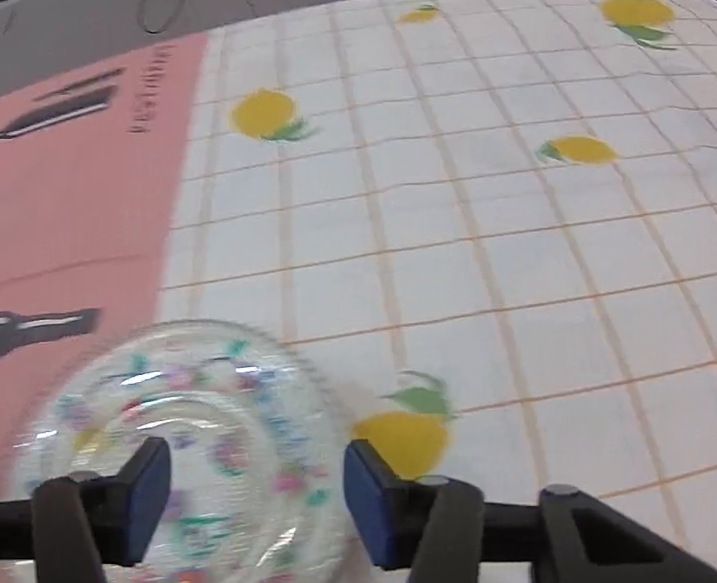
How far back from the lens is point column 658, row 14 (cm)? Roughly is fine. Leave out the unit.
45

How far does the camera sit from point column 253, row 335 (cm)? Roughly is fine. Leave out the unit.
25

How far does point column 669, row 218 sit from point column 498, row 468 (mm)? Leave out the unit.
175

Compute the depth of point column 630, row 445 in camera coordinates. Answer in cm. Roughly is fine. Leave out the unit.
22

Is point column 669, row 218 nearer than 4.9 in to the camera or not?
No.

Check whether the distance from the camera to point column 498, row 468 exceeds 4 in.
Yes.

